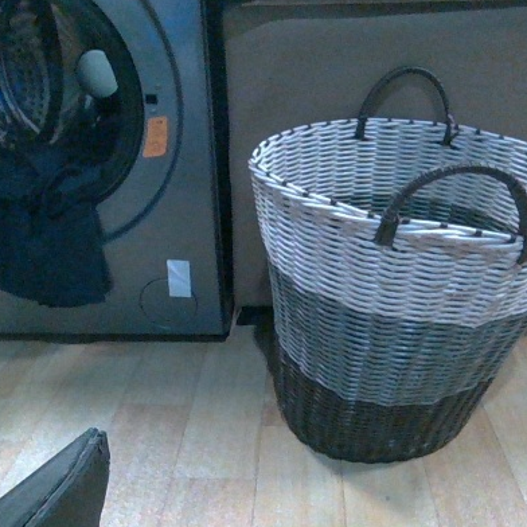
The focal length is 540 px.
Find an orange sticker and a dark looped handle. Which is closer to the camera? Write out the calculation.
Orange sticker: at (157, 125), depth ≈ 83.3 cm
Dark looped handle: at (385, 235), depth ≈ 52.0 cm
Comparison: 52.0 < 83.3
Closer to the camera: dark looped handle
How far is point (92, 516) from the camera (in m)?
0.09
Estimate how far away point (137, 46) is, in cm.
76.8
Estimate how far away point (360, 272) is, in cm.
56.5
